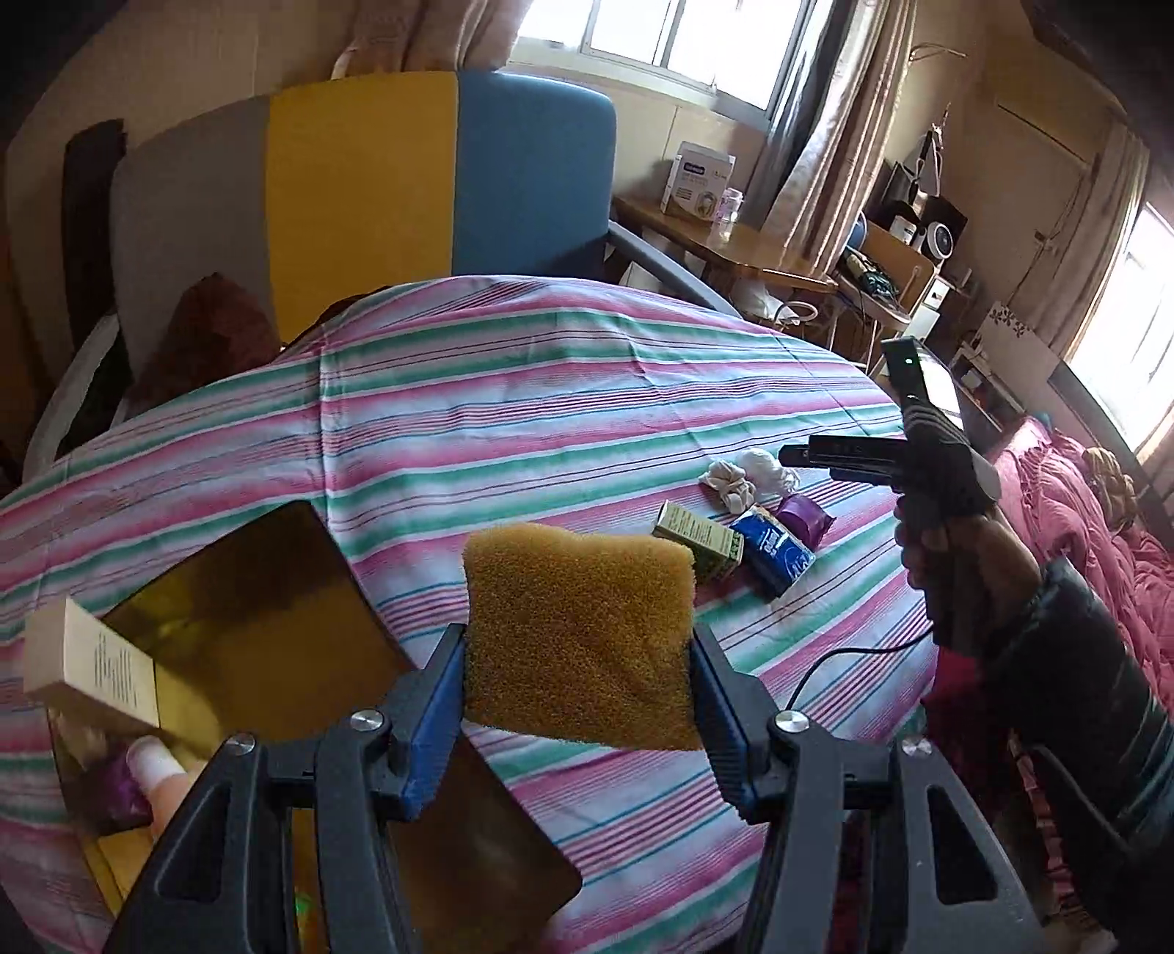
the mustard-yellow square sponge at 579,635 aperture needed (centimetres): 5.6
